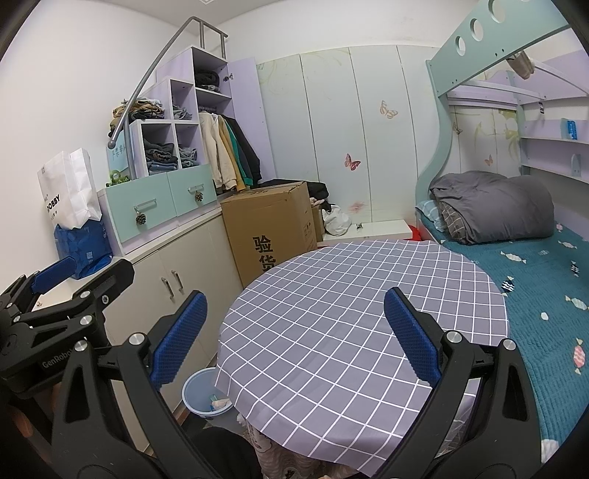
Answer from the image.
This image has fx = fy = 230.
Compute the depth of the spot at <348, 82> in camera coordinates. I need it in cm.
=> About 146.9 cm.
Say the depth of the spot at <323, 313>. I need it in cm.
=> About 39.6 cm.
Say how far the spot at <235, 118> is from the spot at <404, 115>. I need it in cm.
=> About 134.3 cm.
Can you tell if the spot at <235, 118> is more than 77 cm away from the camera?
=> Yep.
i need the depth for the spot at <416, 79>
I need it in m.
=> About 1.306 m.
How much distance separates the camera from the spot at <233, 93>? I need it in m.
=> About 1.616 m.
